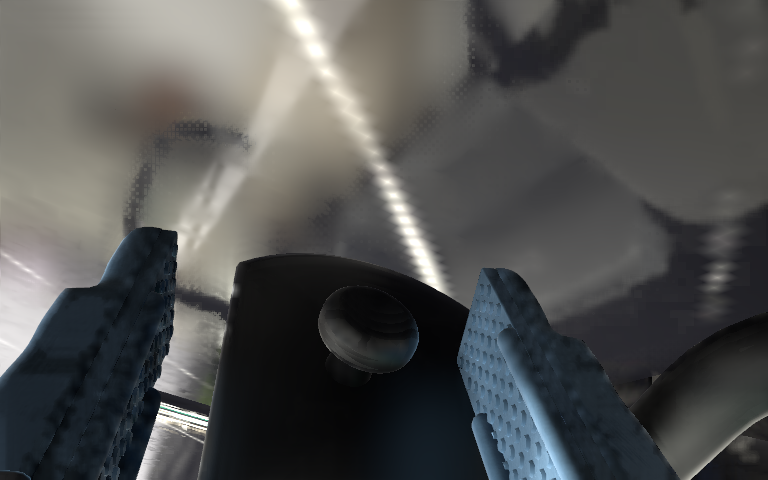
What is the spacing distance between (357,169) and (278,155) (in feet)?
0.123

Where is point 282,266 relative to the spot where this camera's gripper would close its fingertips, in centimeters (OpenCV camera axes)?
(-1.6, -0.7, 3.2)

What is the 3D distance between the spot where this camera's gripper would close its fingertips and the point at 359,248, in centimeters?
20.3

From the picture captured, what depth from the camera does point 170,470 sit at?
1306 mm

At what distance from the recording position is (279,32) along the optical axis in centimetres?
22.8

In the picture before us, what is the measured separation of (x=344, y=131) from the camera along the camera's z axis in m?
0.270

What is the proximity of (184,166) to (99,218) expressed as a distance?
0.100 meters

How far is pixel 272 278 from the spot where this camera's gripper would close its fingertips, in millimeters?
30

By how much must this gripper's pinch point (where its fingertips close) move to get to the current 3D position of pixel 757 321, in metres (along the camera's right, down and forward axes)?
(0.111, 0.007, 0.012)

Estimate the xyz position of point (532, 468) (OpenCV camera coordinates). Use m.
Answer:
(0.026, 0.040, 0.111)

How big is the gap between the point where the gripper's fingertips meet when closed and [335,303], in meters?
0.009

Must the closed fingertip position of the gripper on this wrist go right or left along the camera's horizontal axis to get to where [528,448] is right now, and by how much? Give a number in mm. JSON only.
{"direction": "right", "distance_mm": 40}

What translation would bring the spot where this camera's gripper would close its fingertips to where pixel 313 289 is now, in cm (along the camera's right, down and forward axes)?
(-0.6, -0.1, 2.5)

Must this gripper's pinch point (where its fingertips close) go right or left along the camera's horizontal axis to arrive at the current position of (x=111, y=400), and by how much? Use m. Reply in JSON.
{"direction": "left", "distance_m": 0.025}

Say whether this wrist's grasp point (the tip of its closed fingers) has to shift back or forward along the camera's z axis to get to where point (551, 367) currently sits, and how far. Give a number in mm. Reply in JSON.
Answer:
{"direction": "back", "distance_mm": 36}

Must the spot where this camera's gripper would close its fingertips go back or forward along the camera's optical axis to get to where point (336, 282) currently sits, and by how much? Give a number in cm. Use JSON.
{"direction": "forward", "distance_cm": 3.3}

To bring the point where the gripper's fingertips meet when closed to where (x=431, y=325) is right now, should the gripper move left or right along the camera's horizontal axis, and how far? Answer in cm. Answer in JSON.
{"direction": "right", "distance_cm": 2.7}

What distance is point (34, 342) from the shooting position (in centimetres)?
9.6

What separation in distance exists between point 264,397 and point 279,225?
0.215m

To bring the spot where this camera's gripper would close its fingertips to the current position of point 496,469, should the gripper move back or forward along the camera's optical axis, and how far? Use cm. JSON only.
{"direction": "back", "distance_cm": 2.9}
